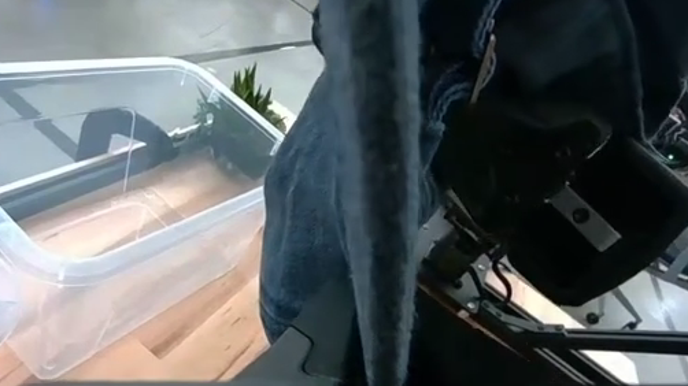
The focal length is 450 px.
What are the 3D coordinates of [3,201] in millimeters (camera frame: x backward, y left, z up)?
(-372, 294, -8)

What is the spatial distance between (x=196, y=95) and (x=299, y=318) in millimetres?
443

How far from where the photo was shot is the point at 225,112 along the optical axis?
473 mm

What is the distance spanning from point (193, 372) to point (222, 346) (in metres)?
0.039

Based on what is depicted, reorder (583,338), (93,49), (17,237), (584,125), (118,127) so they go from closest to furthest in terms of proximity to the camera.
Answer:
(584,125) < (17,237) < (118,127) < (583,338) < (93,49)

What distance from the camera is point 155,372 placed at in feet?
1.173

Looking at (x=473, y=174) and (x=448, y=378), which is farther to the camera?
(x=473, y=174)

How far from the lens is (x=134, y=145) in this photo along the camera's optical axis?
47.0cm

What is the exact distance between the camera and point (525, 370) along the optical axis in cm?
6.2

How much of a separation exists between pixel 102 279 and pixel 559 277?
0.224 metres

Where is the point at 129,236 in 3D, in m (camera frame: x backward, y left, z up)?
(-0.449, 0.221, -0.045)

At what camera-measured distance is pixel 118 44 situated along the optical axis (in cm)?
251.0

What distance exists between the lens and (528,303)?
674mm

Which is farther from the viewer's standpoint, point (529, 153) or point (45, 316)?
point (45, 316)

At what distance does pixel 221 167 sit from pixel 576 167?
16.60 inches

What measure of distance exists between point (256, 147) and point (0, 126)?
21.4 centimetres

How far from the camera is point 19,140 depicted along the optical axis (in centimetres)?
35.1

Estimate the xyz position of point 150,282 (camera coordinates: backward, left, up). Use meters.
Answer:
(-0.330, 0.148, -0.068)

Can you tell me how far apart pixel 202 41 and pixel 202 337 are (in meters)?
3.016

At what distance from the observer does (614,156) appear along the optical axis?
0.158 m

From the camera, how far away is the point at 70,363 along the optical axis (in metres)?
0.321

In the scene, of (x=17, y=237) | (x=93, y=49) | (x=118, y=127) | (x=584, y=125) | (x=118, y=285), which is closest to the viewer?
(x=584, y=125)

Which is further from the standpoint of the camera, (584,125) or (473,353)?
(584,125)
